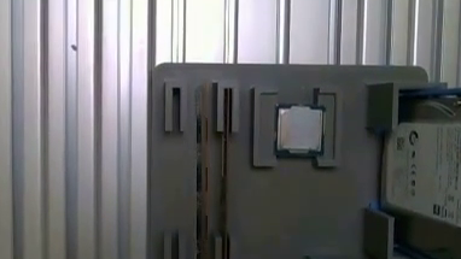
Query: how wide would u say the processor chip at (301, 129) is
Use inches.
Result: It's about 1.4 in across.
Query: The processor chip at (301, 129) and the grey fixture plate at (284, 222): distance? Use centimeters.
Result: That's roughly 7.1 cm.
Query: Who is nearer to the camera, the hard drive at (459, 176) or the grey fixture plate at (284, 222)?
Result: the hard drive
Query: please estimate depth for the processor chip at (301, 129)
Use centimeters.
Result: It's 34.0 cm away.
